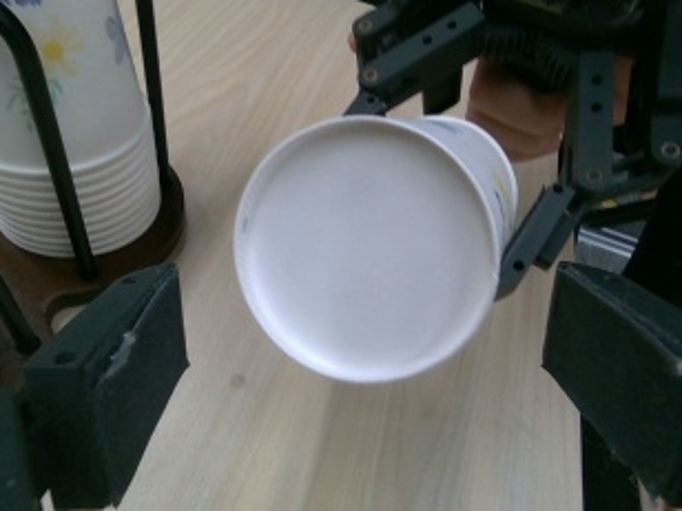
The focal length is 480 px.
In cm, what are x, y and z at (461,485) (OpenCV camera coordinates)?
(4.8, 9.3, 19.5)

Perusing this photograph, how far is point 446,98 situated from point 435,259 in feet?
0.414

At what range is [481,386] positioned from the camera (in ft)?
0.742

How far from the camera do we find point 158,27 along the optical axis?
1.187ft

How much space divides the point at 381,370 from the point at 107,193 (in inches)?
5.79

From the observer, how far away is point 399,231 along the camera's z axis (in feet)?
0.303

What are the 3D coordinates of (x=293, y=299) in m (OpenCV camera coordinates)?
(-0.010, 0.009, 0.100)

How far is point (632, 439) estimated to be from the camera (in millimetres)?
69

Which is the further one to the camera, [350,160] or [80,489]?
[350,160]

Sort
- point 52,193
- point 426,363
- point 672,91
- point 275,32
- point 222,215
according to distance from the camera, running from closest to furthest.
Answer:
point 426,363, point 672,91, point 52,193, point 222,215, point 275,32

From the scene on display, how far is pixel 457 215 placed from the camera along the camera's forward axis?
8.9cm

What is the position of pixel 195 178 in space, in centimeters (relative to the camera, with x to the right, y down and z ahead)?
(-8.3, -4.4, 27.1)

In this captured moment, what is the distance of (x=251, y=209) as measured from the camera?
0.099m

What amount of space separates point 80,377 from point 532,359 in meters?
0.225

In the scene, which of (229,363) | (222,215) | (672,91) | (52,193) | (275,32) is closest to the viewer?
(672,91)

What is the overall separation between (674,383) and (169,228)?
0.690 feet

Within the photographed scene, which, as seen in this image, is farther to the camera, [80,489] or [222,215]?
[222,215]

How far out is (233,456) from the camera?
182 mm

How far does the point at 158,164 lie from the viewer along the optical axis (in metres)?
0.234

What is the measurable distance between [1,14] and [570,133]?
6.49 inches

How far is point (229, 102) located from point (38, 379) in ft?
0.949

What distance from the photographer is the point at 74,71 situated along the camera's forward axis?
0.500 feet

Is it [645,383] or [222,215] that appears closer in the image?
[645,383]
